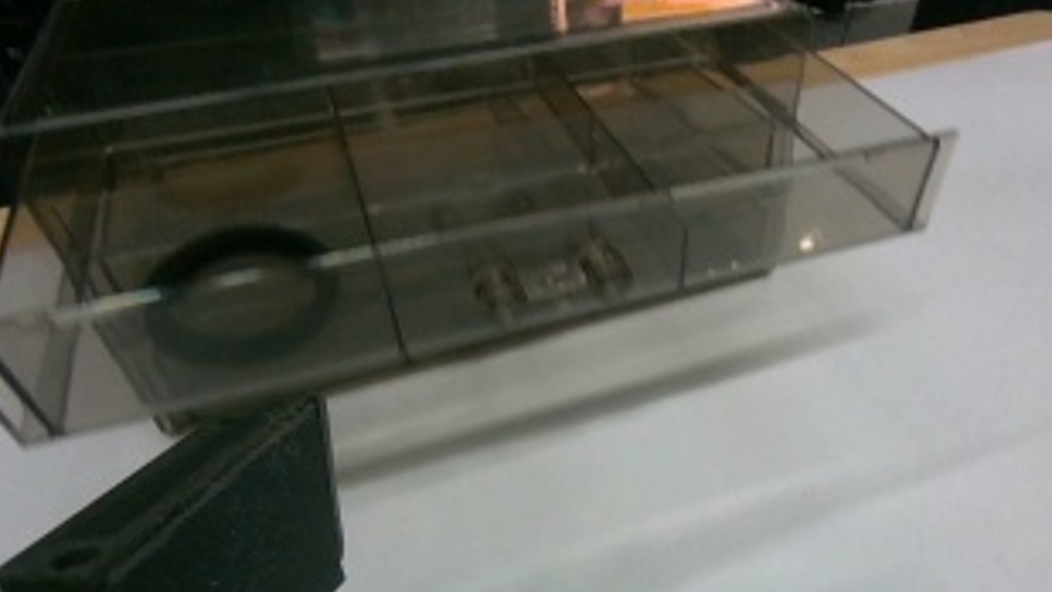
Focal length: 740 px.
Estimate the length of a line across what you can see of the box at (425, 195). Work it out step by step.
Real size ≈ 22.7 cm
Edge pixels: (12, 216), (940, 169)
Size in the image = sqrt((940 - 12)^2 + (216 - 169)^2) = 929 px
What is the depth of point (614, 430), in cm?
25.1
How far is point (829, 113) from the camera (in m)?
0.230
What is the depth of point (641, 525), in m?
0.223
